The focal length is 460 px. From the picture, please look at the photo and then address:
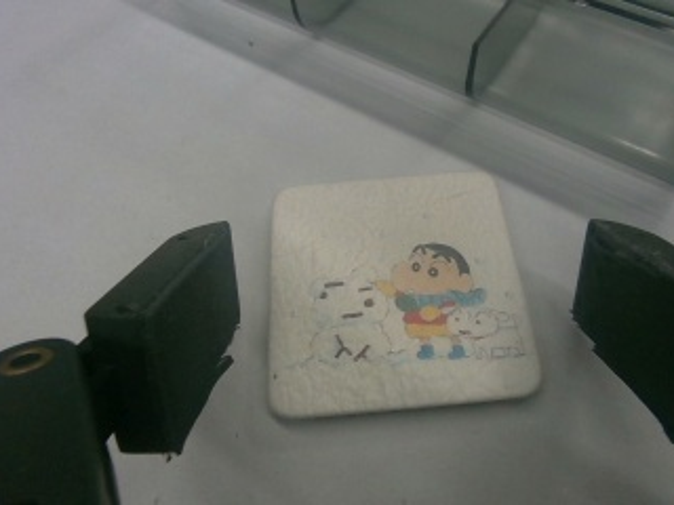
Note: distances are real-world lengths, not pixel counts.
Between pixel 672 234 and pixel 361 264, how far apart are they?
3.12 inches

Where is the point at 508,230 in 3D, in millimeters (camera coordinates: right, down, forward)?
(42, -5, 108)

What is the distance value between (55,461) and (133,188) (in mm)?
96

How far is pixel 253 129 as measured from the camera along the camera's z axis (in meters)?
0.137

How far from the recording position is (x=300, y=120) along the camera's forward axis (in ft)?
0.447

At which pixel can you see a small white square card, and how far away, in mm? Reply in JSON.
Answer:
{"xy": [399, 293], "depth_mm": 102}

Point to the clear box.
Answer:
(582, 72)

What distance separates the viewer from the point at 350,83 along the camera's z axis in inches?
5.56

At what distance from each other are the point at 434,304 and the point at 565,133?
0.067 meters

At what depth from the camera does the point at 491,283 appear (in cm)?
10.2

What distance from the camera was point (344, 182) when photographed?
0.389ft

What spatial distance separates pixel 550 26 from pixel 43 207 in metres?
0.161

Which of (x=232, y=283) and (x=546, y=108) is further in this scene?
(x=546, y=108)

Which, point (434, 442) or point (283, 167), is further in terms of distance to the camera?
point (283, 167)

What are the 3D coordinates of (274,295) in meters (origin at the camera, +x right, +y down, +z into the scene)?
(-0.014, 0.010, 0.106)

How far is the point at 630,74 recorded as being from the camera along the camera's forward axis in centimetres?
12.9

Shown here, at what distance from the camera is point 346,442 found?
0.096 meters

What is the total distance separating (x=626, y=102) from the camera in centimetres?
12.6

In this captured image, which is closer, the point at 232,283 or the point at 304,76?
the point at 232,283
